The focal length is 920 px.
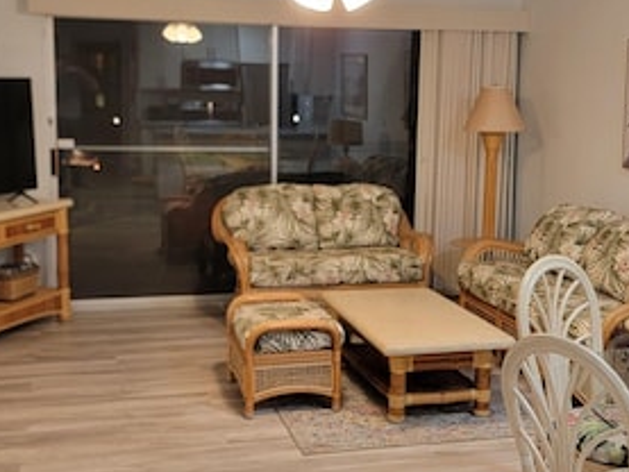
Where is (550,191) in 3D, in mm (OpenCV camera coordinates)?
(1619, -303, 6264)

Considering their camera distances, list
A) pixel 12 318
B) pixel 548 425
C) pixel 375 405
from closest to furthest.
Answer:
pixel 548 425, pixel 375 405, pixel 12 318

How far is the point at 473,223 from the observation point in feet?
22.2

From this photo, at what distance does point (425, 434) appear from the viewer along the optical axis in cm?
406

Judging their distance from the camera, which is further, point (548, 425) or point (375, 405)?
point (375, 405)

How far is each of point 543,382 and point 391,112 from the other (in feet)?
14.4

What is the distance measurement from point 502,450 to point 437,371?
2.24 ft

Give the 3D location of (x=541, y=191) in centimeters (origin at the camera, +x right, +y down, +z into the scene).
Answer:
(159, -31, 639)

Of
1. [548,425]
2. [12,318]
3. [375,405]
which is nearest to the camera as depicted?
[548,425]

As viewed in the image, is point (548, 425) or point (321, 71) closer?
point (548, 425)

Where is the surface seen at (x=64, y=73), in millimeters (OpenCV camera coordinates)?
(-1618, -1056, 6044)

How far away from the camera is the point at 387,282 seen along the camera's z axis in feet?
18.2

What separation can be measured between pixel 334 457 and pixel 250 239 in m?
2.25

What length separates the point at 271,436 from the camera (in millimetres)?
4023

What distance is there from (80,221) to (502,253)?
283 cm

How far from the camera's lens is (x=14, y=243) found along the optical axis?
18.2 ft

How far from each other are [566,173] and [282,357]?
2.72 metres

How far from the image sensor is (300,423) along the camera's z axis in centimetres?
417

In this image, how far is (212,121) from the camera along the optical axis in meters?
6.25

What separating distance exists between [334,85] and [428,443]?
3199 mm

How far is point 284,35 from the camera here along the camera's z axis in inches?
247

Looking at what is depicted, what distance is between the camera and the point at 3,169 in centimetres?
557

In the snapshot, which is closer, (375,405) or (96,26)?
(375,405)
